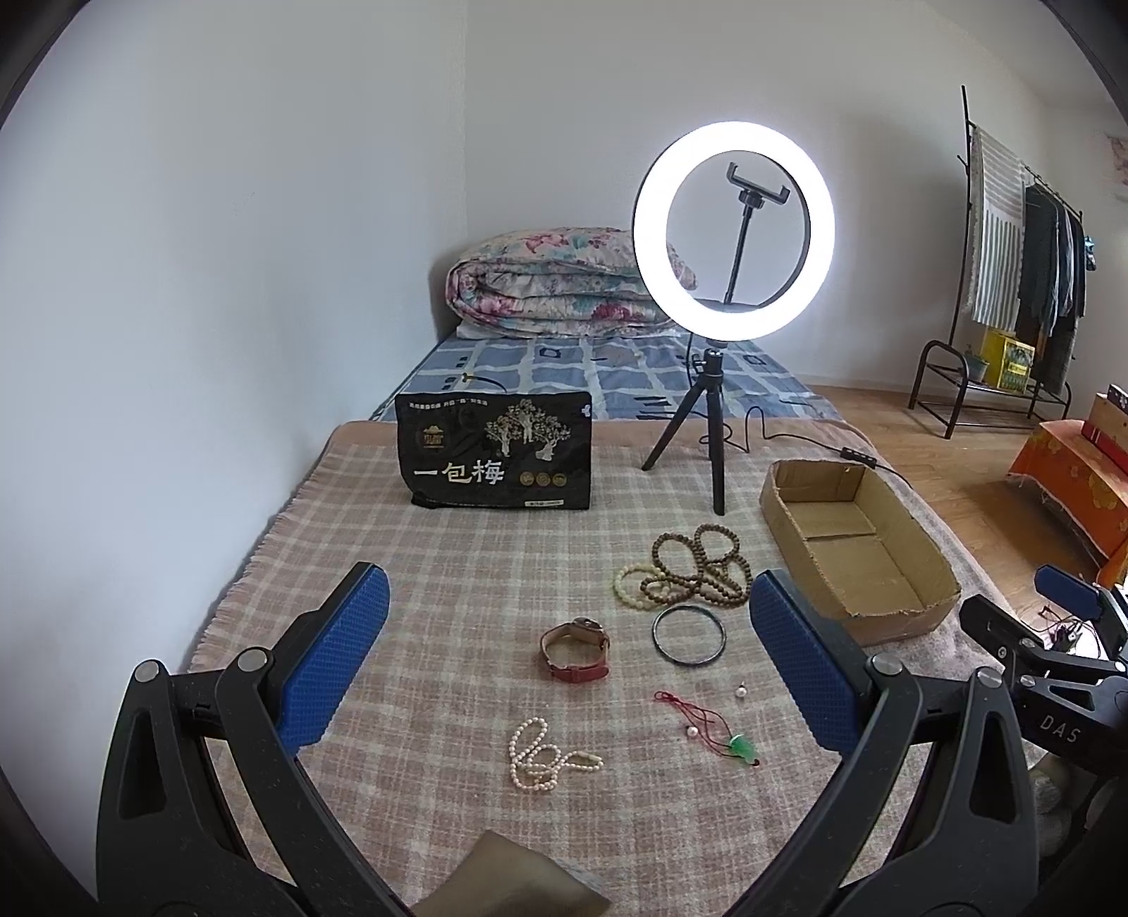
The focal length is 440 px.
[request] Moving the cardboard box near x=855, y=549 the least distance sideways to touch a side border, which border, right or left, would it touch?
[reply] Right.
[request] Turning the photo upside down by flipping it top to bottom, on which side would the cardboard box near x=855, y=549 appear, right or left?
[reply] Right.
